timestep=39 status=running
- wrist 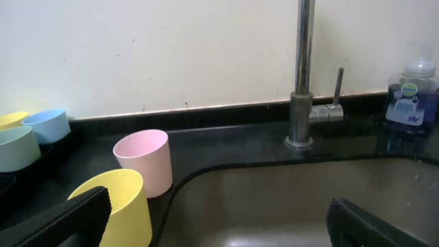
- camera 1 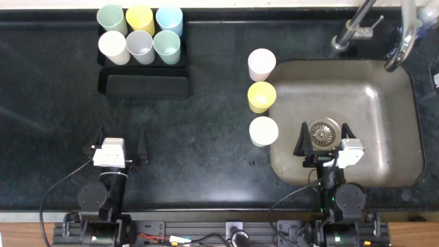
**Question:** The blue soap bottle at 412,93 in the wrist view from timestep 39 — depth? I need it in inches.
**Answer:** Maybe 15.1 in.

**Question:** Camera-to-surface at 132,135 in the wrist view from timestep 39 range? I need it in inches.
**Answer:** Roughly 13.5 in from the viewpoint.

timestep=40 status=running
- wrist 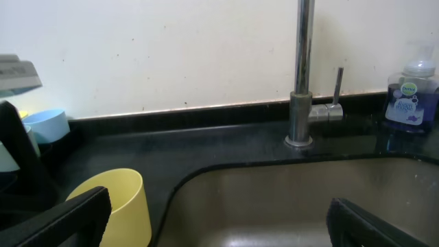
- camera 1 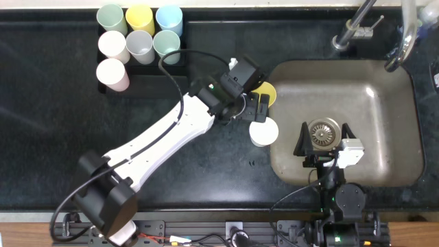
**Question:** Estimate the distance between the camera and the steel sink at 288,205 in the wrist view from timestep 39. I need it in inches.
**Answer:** Around 16.6 in.

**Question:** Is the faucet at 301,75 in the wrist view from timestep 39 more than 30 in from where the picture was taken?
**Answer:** nope

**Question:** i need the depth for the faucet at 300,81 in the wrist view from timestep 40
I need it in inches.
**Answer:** 14.5 in from the camera.

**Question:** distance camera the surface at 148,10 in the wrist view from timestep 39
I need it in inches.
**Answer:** It's 16.8 in away.

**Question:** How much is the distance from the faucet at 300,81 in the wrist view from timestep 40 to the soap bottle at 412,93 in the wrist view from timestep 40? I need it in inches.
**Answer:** It comes to 7.8 in.

